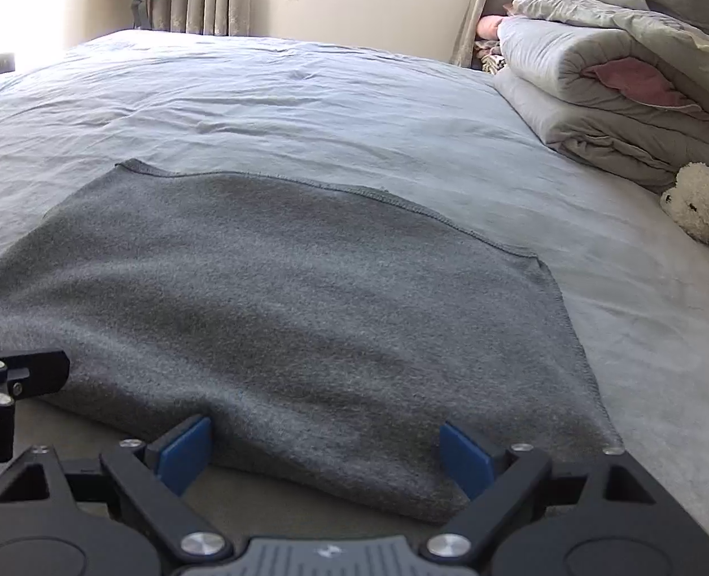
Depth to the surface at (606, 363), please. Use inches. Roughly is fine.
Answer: Approximately 9 in
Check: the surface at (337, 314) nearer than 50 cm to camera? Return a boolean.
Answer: True
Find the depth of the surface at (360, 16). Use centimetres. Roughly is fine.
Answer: Approximately 209 cm
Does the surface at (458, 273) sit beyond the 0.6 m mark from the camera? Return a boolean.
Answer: False
